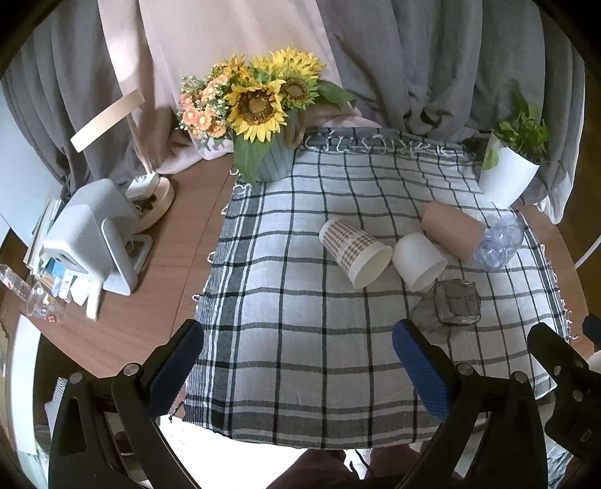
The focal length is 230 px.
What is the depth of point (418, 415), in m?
0.210
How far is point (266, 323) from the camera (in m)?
0.307
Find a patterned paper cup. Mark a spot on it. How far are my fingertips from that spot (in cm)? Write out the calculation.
Where the fingertips would meet: at (296, 314), depth: about 13.1 cm
Patterned paper cup: at (360, 253), depth: about 28.2 cm
Forward = object depth - fingertip depth = 28.2 - 13.1 = 15.1 cm
Right of the fingertips: about 7.9 cm
Down from the fingertips: about -3.5 cm
Distance = sqrt(forward^2 + right^2 + down^2) = sqrt(15.1^2 + 7.9^2 + (-3.5)^2) = 17.4 cm
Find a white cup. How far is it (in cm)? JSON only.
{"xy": [420, 263], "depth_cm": 26.9}
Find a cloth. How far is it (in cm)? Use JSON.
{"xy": [297, 364], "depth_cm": 27.2}
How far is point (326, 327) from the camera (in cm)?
29.7
